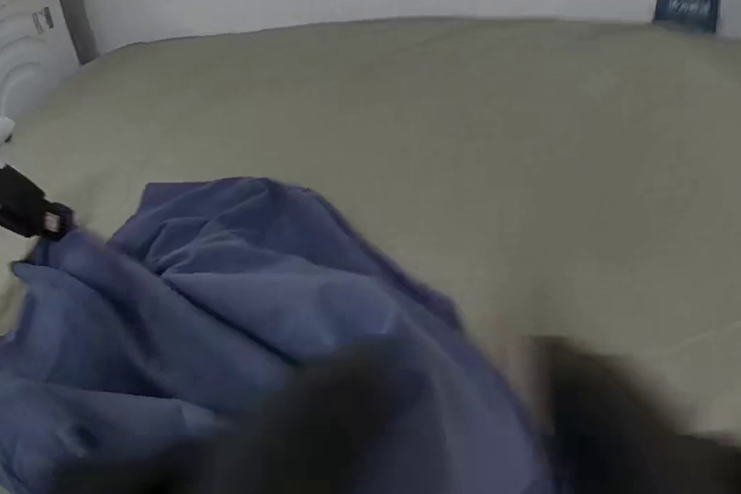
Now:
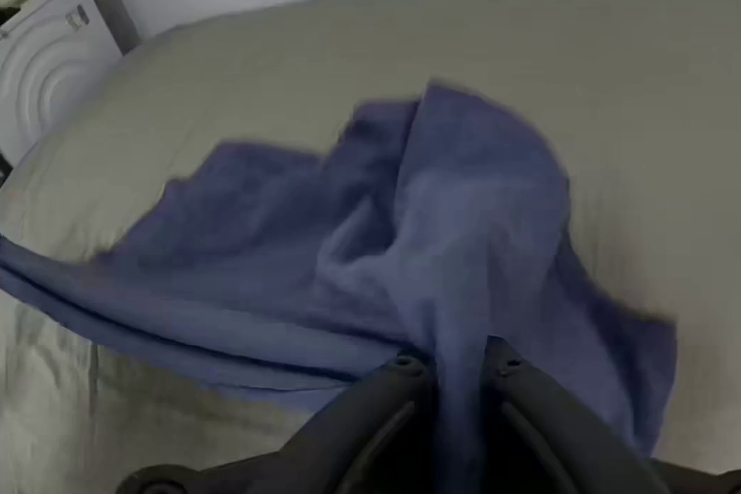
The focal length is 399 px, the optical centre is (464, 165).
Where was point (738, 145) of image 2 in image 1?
[650, 158]
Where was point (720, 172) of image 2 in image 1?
[634, 177]
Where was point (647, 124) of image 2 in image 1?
[573, 142]
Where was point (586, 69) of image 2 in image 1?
[523, 100]
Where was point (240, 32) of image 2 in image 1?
[204, 54]
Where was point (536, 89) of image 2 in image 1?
[480, 114]
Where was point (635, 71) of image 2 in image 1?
[564, 103]
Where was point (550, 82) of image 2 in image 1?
[492, 110]
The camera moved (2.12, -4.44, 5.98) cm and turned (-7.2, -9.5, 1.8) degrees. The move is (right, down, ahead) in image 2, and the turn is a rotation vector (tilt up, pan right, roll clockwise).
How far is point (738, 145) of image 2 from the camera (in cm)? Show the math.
Match in image 1: (650, 158)
Lens distortion: too large to triangulate
Estimated depth ≈ 29.3 cm
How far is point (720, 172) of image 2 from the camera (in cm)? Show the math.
Match in image 1: (634, 177)
Lens distortion: too large to triangulate
Estimated depth ≈ 27.6 cm
